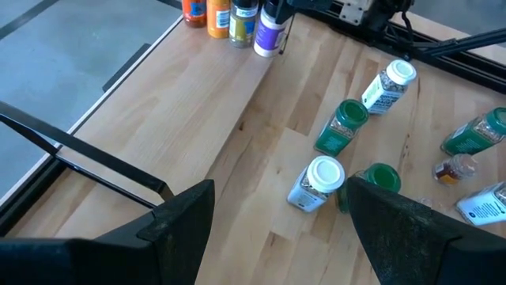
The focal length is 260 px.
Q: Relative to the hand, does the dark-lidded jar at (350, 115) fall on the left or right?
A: right
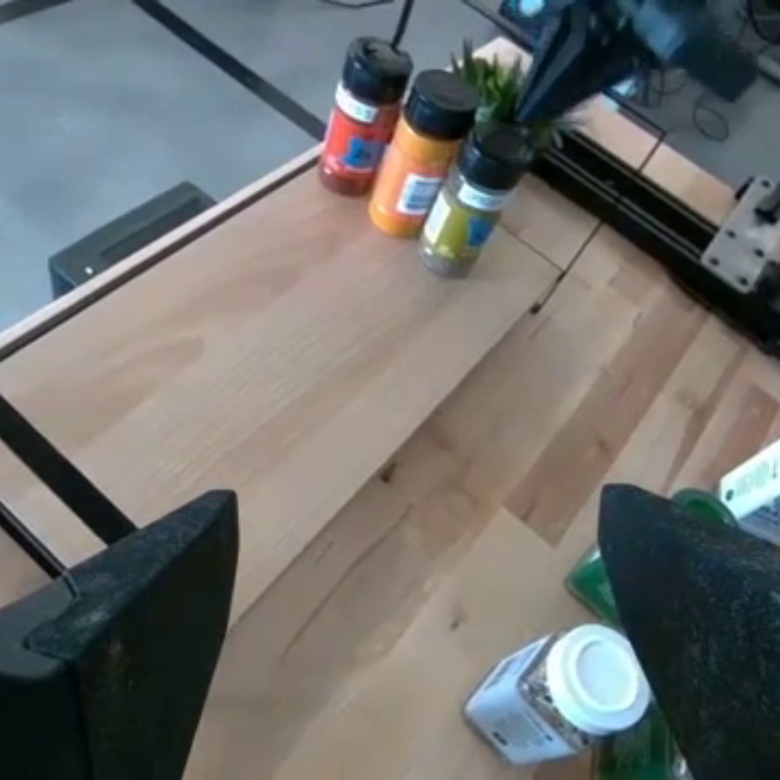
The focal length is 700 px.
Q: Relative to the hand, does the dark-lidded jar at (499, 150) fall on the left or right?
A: right
